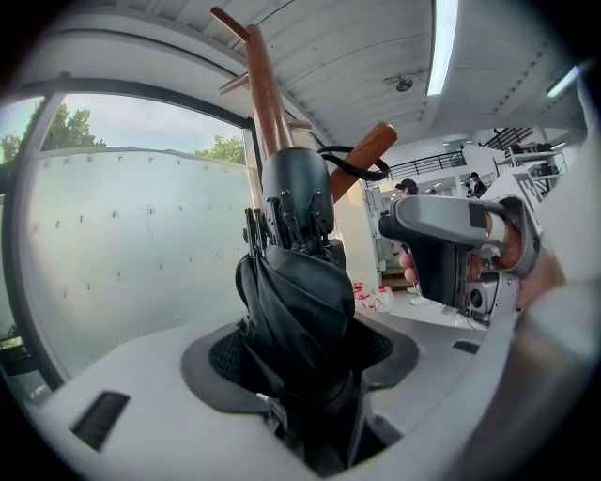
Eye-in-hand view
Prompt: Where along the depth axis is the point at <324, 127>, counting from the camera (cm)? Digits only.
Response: 194.6

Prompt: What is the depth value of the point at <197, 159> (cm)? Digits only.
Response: 81.4

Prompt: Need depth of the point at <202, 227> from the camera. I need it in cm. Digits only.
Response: 81.8

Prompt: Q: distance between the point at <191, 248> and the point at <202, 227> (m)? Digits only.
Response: 0.155

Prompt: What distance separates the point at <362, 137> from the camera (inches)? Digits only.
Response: 90.8

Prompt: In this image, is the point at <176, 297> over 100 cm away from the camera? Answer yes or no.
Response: No

